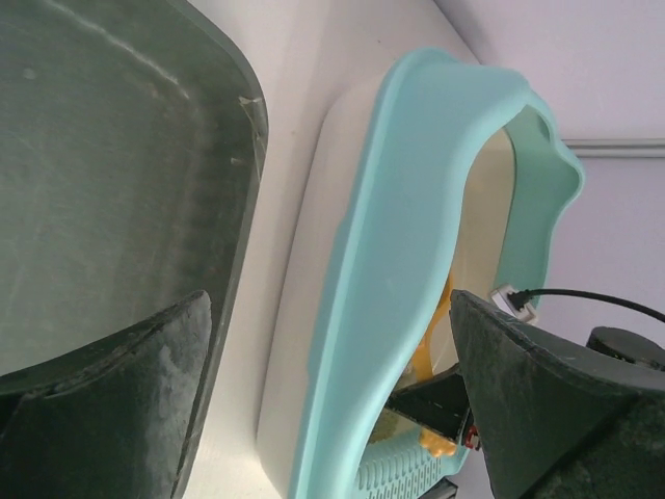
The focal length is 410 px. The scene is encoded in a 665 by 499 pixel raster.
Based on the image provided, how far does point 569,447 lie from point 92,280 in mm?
281

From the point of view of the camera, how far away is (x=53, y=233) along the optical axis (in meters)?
0.246

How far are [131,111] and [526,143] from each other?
0.428m

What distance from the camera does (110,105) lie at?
257 millimetres

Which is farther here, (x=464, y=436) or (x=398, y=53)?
(x=398, y=53)

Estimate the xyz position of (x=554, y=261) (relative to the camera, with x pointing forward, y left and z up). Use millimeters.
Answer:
(801, -436, -22)

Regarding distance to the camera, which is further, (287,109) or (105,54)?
(287,109)

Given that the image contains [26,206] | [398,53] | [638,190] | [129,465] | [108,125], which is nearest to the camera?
[129,465]

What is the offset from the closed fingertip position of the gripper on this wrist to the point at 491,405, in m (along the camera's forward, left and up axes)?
(-0.039, -0.045, -0.024)

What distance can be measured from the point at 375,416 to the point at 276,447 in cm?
9.9

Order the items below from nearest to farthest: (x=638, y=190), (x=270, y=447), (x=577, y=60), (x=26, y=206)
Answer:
(x=26, y=206) < (x=270, y=447) < (x=577, y=60) < (x=638, y=190)

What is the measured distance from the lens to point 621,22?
467 millimetres

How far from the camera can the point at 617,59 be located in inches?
20.93

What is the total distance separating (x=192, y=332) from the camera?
0.423ft

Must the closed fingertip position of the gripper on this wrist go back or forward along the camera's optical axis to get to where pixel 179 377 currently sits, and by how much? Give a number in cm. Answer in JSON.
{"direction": "back", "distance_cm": 3.1}

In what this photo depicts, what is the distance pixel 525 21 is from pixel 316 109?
321 mm

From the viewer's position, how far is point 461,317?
13.6 cm

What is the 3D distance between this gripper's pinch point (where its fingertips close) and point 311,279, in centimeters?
19.3

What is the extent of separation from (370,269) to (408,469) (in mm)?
259

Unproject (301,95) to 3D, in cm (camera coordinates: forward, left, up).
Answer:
(37.2, 3.1, 14.3)

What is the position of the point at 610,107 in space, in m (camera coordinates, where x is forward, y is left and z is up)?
(0.650, -0.447, 0.232)

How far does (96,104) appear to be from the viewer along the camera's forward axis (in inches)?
9.87

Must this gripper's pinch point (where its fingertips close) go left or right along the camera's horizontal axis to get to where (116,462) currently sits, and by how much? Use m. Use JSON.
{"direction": "left", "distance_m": 0.044}

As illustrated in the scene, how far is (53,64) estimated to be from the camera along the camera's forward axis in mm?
232

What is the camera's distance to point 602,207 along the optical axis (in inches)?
30.03

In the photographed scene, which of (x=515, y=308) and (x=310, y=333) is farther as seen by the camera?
(x=515, y=308)

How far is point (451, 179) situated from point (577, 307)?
0.626 meters
